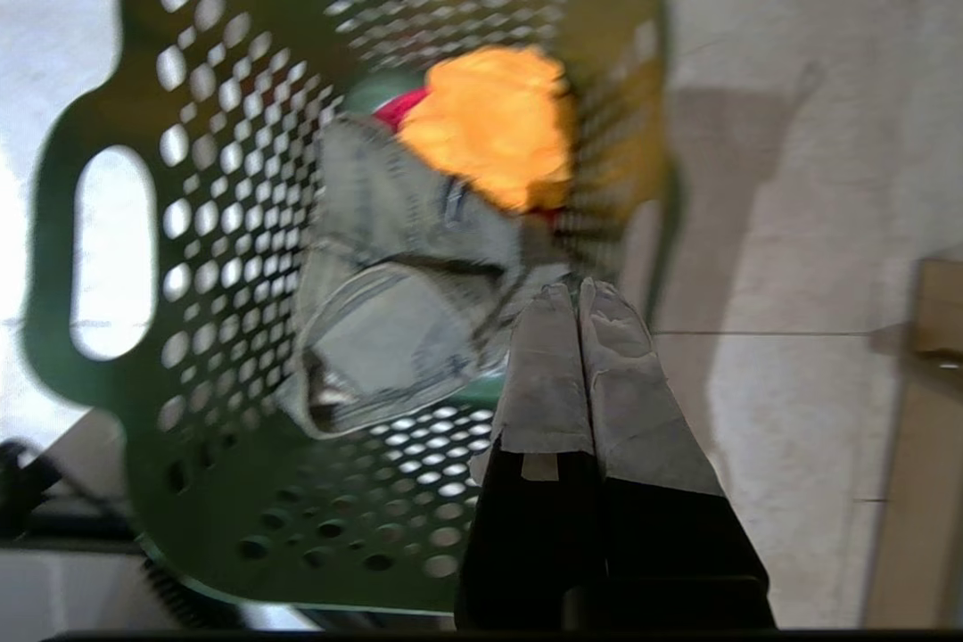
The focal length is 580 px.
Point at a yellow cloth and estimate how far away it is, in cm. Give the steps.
Location: (487, 130)
Opposite edges: (427, 80), (571, 155)
Size in pixels = √((571 - 427)² + (155 - 80)²) = 162 px
Physical size ≈ 13.1 cm
Depth = focal length × physical size / size in pixels = 580 × 13.1 / 162 = 46.9 cm
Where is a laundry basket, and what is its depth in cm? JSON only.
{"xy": [285, 518], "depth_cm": 38.5}
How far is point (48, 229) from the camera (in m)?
0.241
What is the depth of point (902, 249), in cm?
61.8
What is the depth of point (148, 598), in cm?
37.1
